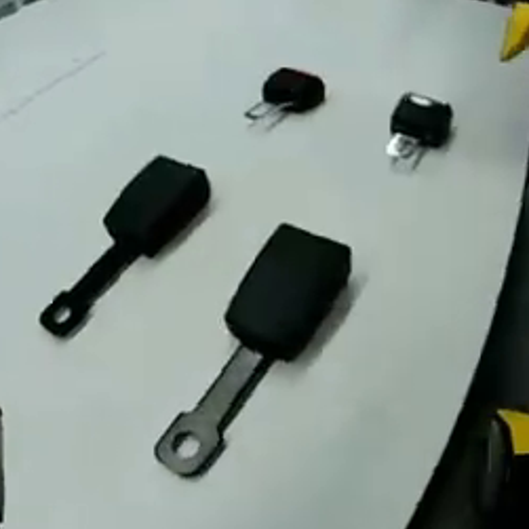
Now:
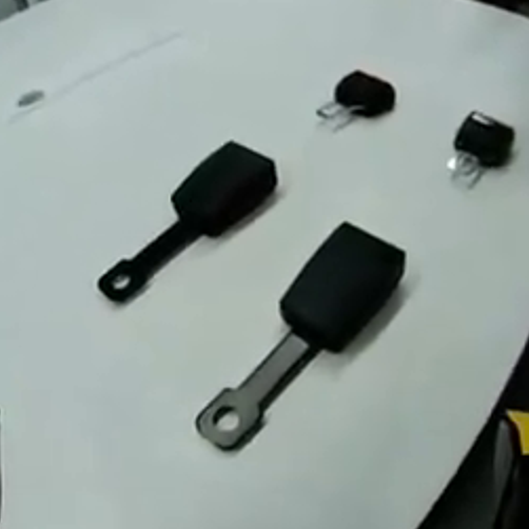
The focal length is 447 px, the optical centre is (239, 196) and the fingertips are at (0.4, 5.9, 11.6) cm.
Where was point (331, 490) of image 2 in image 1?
[303, 506]
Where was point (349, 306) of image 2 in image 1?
[298, 312]
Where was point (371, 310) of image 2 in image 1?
[321, 313]
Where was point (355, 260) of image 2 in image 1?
[298, 262]
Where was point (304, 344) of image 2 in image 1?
[257, 356]
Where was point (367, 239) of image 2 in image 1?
[309, 238]
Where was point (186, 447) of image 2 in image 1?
[147, 479]
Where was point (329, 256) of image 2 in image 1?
[270, 261]
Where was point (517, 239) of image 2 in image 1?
[465, 219]
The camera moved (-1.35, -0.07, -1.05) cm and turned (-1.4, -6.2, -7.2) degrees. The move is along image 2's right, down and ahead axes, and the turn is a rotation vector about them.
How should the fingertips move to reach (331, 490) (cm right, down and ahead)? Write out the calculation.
Match in image 1: (303, 506)
Lens distortion: too large to triangulate
Estimated depth ≈ 18.4 cm
Right of the camera ≈ 4.6 cm
Down from the camera ≈ 14.5 cm
From the fingertips = (right, down, depth) - fingertips = (4.6, 14.5, 18.4) - (0.4, 5.9, 11.6) = (4.2, 8.6, 6.8) cm
Between the fingers? no
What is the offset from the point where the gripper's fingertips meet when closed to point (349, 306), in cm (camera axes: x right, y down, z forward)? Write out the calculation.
Match in image 1: (298, 312)
Lens distortion: too large to triangulate
Estimated depth ≈ 23.6 cm
Right of the camera ≈ 6.1 cm
Down from the camera ≈ 6.1 cm
From the fingertips = (right, down, depth) - fingertips = (6.1, 6.1, 23.6) - (0.4, 5.9, 11.6) = (5.7, 0.2, 12.0) cm
Between the fingers? no
